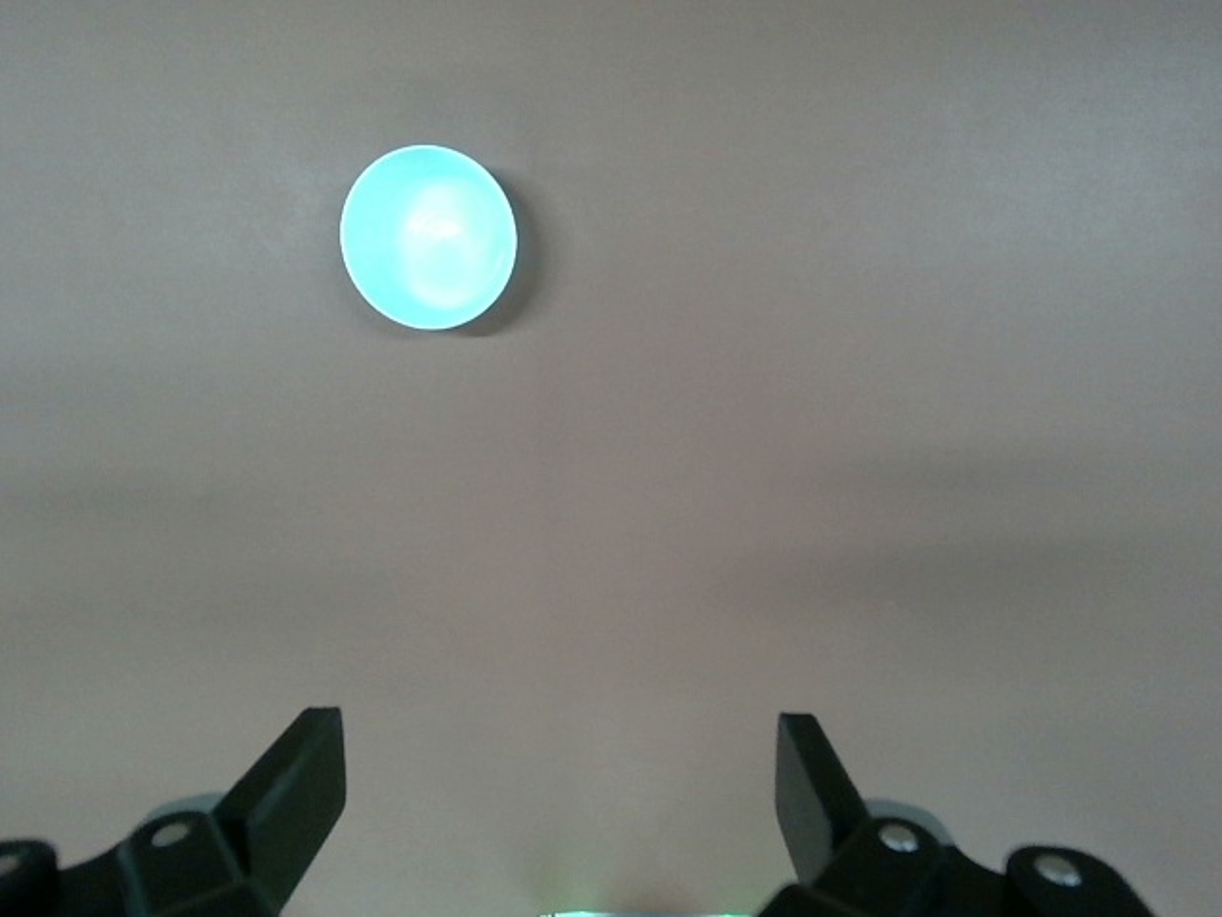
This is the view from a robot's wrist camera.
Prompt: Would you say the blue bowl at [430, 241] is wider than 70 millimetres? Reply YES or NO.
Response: YES

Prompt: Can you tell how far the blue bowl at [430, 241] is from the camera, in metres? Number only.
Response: 0.536

